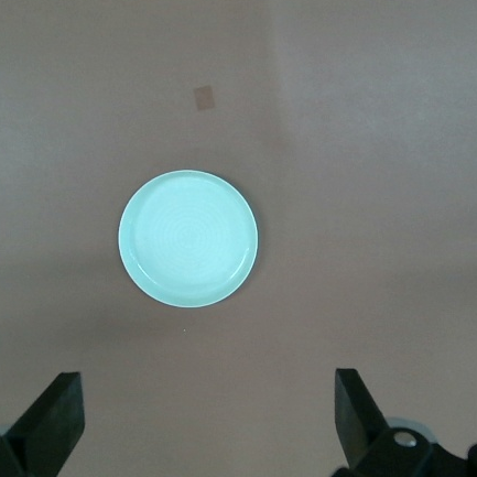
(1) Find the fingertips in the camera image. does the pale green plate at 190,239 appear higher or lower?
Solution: higher
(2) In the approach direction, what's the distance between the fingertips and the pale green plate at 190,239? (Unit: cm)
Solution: 42 centimeters
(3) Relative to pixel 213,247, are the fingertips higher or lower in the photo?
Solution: lower
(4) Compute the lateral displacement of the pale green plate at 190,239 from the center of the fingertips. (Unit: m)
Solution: left by 0.06 meters
